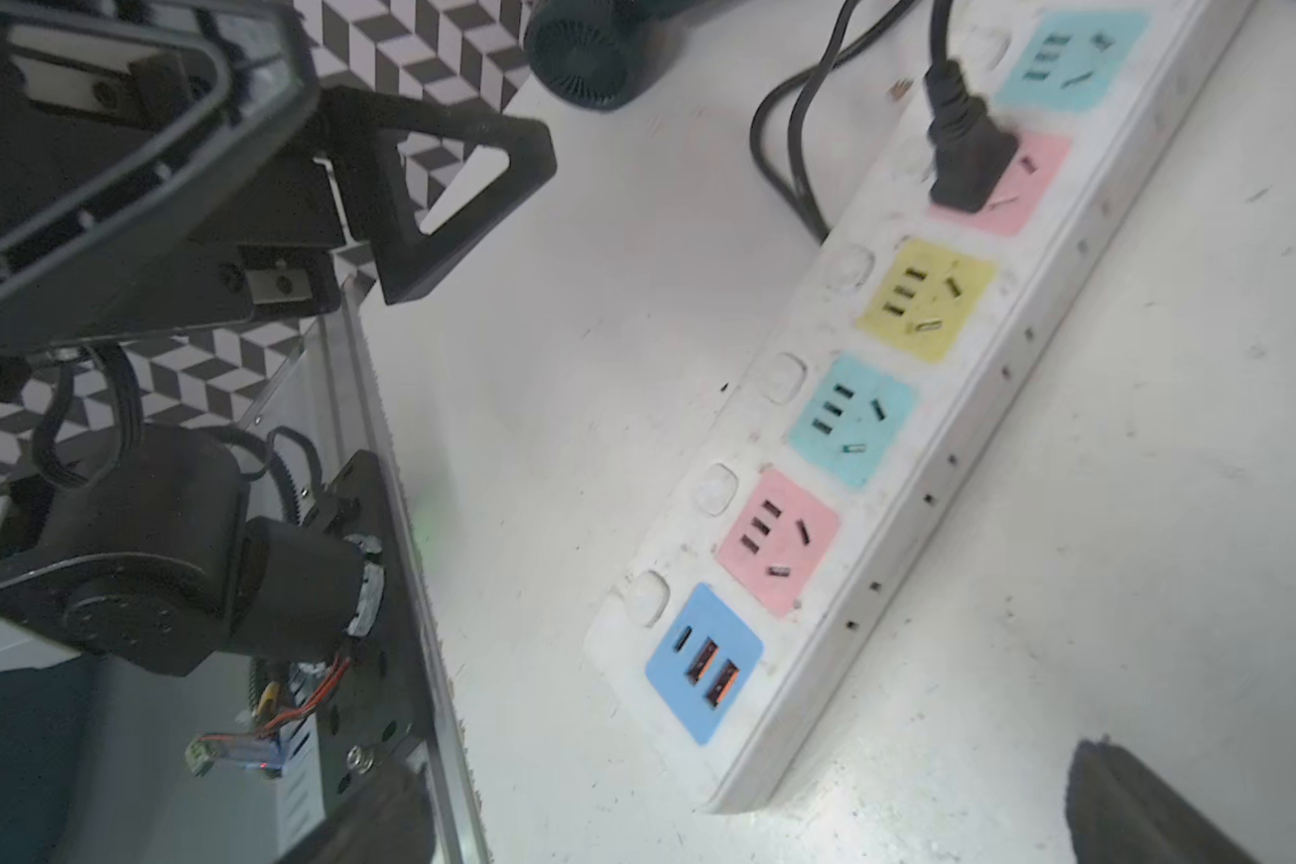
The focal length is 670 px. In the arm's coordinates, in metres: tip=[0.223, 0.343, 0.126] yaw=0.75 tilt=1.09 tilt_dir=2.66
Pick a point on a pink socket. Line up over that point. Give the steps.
Pink socket: at (1020, 183)
Where the gripper would land: (962, 807)
Error right in the image ≈ 0.053 m
Error up in the image ≈ 0.157 m
Image right, in the arm's axes = (cos(yaw), sin(yaw)) = (cos(0.75), sin(0.75)) = (0.732, 0.682)
Image up, in the arm's axes = (-sin(yaw), cos(yaw)) = (-0.682, 0.732)
Move = error right × image right + error up × image up = 0.053 × (0.732, 0.682) + 0.157 × (-0.682, 0.732) = (-0.068, 0.151) m
New position = tip + move = (0.223, 0.343) + (-0.068, 0.151) = (0.155, 0.494) m
Length of the move = √((-0.068)² + 0.151²) = 0.166 m
Already lined up (within 0.02 m)? 0.166 ≥ 0.02, so no
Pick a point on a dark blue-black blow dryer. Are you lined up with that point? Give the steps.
Dark blue-black blow dryer: at (599, 9)
Where the gripper would land: (962, 807)
Error right in the image ≈ -0.117 m
Error up in the image ≈ 0.353 m
Image right, in the arm's axes = (cos(yaw), sin(yaw)) = (cos(0.75), sin(0.75)) = (0.732, 0.682)
Image up, in the arm's axes = (-sin(yaw), cos(yaw)) = (-0.682, 0.732)
Move = error right × image right + error up × image up = -0.117 × (0.732, 0.682) + 0.353 × (-0.682, 0.732) = (-0.326, 0.179) m
New position = tip + move = (0.223, 0.343) + (-0.326, 0.179) = (-0.103, 0.522) m
Length of the move = √((-0.326)² + 0.179²) = 0.372 m
Lined up (within 0.02 m)? 0.372 ≥ 0.02, so no
